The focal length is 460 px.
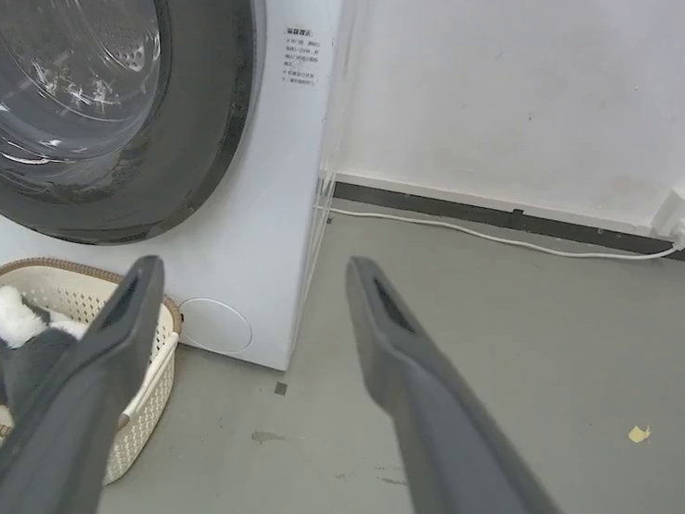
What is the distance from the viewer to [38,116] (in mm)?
478

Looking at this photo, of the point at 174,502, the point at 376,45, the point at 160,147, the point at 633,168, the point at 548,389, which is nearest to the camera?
the point at 160,147

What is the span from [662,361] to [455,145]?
0.510 m

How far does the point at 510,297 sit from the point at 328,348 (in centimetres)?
37.6

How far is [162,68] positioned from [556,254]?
90.7 centimetres

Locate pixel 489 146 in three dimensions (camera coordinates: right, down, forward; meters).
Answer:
(0.286, -0.223, 0.978)

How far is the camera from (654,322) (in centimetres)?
93.0

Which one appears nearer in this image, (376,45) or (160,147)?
(160,147)

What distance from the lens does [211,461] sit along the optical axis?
571mm

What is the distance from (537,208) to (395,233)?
11.62 inches

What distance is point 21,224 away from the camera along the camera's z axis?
1.603 ft

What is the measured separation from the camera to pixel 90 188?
0.446 metres

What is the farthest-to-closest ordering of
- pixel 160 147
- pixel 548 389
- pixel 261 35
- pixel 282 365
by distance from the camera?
pixel 548 389, pixel 282 365, pixel 160 147, pixel 261 35

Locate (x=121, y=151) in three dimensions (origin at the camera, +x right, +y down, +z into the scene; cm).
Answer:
(-23.0, -11.2, 43.9)

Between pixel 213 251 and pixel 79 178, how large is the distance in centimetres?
17.4

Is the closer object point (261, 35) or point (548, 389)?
point (261, 35)

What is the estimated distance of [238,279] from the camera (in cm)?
55.4

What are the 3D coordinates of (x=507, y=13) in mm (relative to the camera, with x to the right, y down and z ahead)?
(277, -416, 826)

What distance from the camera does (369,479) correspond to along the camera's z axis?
60.3 cm

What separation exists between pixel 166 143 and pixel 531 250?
0.844 meters

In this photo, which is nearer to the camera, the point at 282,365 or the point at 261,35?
the point at 261,35

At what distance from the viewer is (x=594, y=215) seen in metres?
1.048

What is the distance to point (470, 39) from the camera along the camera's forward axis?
0.856m
